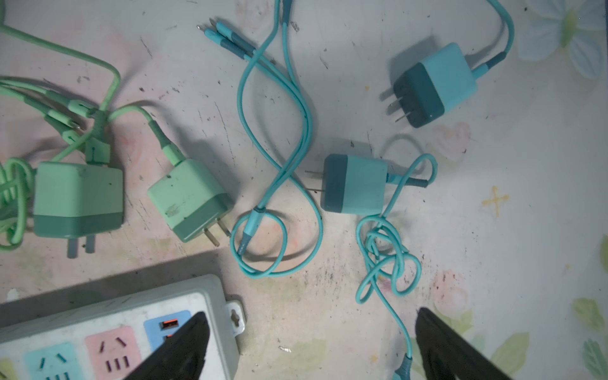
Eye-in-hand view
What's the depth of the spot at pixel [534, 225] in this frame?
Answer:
20 cm
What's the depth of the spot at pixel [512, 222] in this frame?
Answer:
20 cm
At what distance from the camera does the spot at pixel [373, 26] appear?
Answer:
18 cm
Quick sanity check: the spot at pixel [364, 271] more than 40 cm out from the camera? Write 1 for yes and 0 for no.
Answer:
0
